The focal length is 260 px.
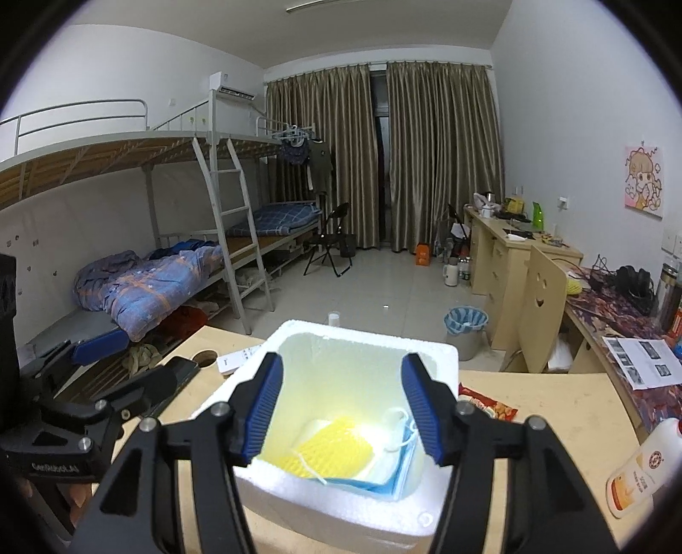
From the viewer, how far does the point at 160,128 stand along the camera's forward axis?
1634 mm

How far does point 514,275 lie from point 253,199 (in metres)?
3.367

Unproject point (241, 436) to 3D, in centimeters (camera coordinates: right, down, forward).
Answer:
(-3.2, 4.7, 6.9)

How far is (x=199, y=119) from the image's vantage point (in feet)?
7.272

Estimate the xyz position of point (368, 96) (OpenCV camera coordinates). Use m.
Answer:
(0.373, -2.599, 2.792)

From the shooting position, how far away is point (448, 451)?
0.064 m

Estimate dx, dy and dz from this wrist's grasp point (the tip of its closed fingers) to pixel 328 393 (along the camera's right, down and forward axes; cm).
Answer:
(-1.6, 8.1, 15.2)

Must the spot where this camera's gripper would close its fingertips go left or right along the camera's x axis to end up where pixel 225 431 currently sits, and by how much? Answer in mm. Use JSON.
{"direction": "left", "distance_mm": 39}

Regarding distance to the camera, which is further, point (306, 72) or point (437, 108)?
point (306, 72)

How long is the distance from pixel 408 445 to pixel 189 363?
16.23 inches

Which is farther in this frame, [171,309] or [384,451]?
[171,309]

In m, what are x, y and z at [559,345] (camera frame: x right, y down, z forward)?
(0.738, 0.187, 0.638)

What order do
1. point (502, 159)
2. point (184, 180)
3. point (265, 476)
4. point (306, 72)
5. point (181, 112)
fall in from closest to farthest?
point (265, 476), point (181, 112), point (184, 180), point (502, 159), point (306, 72)

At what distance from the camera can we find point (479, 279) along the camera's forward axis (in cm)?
218.3

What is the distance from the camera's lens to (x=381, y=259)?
129.85 inches

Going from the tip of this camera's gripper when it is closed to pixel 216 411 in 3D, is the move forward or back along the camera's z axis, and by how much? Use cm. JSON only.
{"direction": "back", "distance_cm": 5.6}

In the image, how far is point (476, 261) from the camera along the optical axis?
2.141 meters

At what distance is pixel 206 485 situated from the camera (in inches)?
1.80

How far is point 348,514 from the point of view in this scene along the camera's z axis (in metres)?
0.096

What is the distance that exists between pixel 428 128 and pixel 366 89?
1.009m

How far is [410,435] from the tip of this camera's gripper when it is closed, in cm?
16.0

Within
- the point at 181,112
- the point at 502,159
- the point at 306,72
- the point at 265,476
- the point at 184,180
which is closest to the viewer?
the point at 265,476

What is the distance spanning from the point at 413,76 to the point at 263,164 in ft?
8.320

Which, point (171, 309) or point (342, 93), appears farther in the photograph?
point (342, 93)

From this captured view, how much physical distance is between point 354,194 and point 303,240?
38.28 inches

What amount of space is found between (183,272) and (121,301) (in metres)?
0.421

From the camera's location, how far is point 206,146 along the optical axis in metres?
1.615
